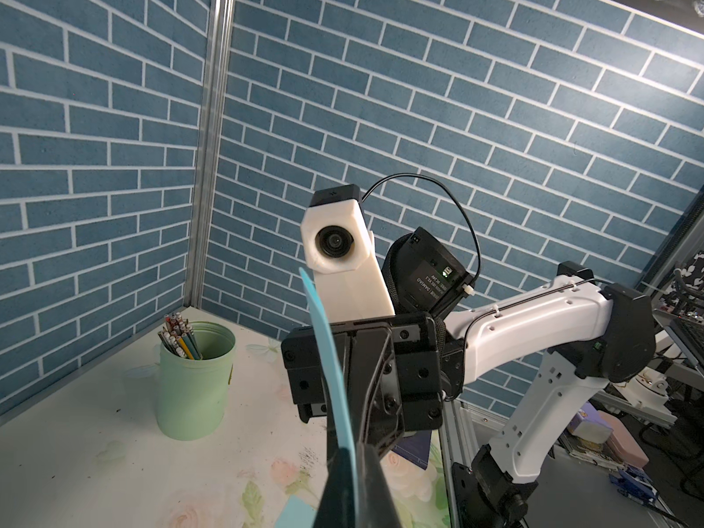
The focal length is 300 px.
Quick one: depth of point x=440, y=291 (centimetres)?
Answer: roughly 24.0 centimeters
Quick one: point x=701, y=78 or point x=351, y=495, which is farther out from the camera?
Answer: point x=701, y=78
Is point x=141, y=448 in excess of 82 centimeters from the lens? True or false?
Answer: false
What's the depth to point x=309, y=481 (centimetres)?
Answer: roughly 47.8 centimeters
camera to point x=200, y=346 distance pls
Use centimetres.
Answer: roughly 51.6 centimeters
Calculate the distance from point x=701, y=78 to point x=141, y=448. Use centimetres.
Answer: roughly 108.5 centimeters
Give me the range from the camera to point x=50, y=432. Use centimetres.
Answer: roughly 42.5 centimeters
